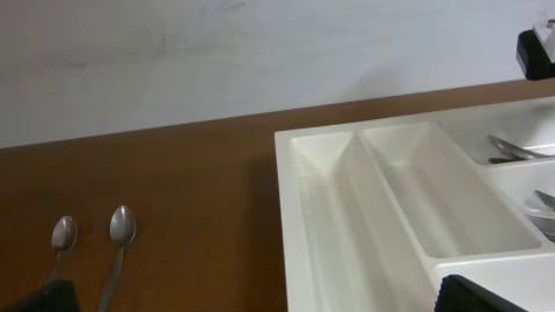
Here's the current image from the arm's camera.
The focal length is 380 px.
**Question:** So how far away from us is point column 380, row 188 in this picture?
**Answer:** About 350 millimeters.

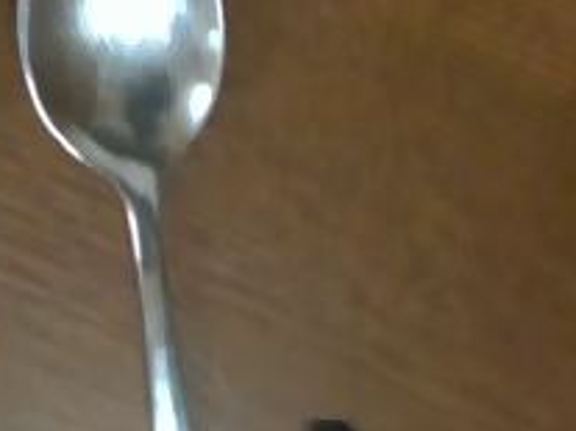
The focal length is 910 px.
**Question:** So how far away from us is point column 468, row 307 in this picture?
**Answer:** About 225 millimeters.

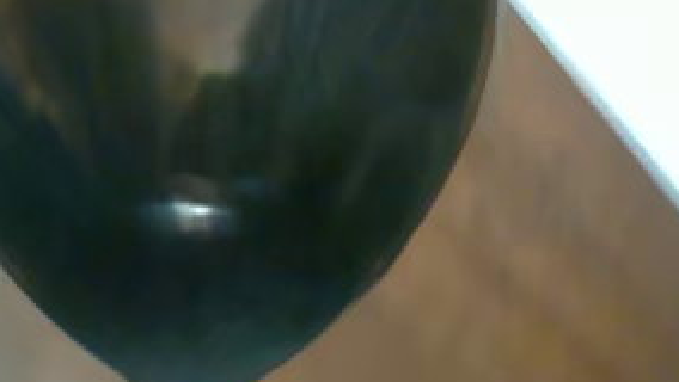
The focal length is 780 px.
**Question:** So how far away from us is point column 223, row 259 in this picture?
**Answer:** About 82 millimeters.

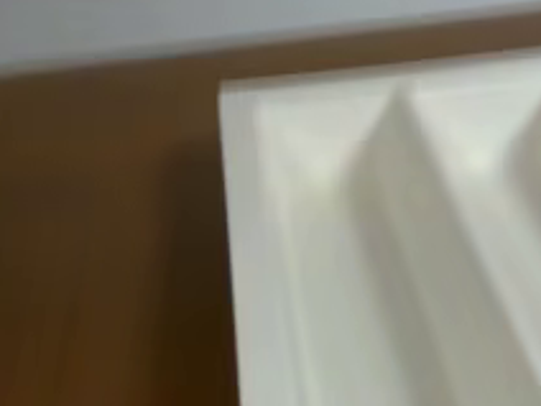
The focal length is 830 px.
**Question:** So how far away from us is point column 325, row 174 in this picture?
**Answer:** About 441 millimeters.

